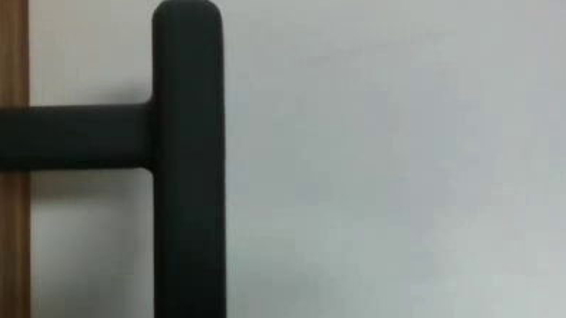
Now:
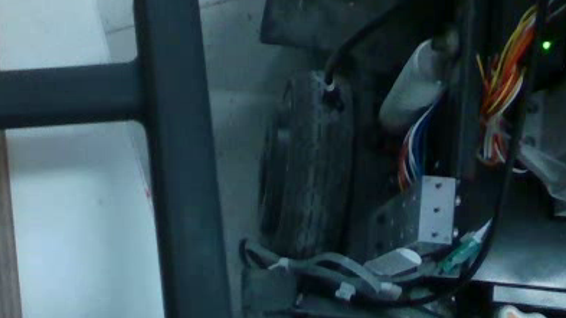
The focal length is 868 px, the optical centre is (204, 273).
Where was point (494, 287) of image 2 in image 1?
out of view
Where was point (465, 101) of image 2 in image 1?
out of view
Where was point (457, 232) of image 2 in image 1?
out of view
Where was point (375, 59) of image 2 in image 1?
out of view
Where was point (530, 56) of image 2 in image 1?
out of view
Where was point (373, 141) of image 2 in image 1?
out of view
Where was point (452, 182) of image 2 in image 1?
out of view
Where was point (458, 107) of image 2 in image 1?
out of view
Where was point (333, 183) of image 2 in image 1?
out of view
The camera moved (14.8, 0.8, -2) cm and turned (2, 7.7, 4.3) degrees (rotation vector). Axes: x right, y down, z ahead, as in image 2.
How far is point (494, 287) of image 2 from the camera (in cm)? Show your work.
In image 1: out of view, so can't triangulate
Estimated depth ~ 61.6 cm
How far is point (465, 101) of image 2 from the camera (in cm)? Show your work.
In image 1: out of view, so can't triangulate
Estimated depth ~ 53.3 cm
